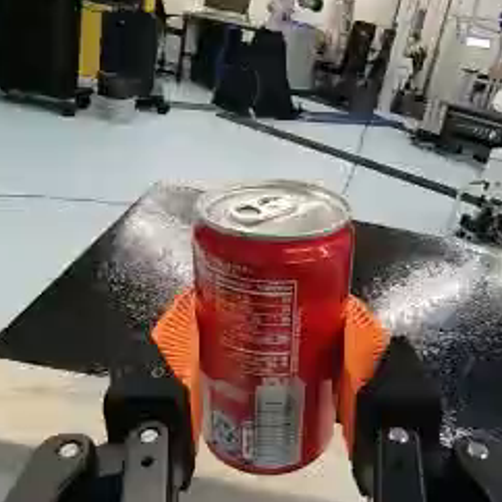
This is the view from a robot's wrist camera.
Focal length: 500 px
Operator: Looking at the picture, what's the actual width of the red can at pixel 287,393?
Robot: 5.1 centimetres wide.
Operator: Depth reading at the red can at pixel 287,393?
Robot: It's 18.0 centimetres away.
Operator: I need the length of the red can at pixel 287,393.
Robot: I'd say 11.2 centimetres.
